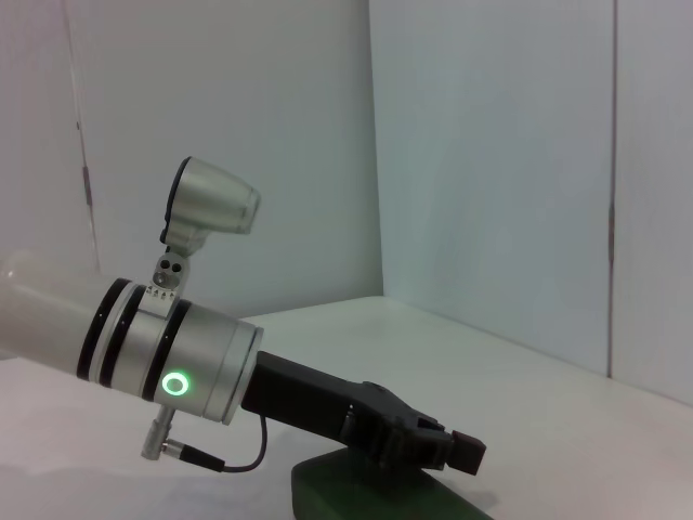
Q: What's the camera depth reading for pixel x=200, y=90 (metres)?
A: 0.751 m.
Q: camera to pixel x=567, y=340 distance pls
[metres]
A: 0.644 m.
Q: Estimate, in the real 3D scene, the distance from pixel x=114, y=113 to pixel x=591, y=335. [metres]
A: 0.536 m.
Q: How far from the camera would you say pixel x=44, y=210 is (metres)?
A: 0.685 m.
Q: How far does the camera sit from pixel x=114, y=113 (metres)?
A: 0.704 m.
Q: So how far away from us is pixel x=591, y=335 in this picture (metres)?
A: 0.618 m.
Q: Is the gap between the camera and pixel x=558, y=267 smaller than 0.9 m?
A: Yes.
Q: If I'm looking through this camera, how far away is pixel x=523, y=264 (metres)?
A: 0.679 m.
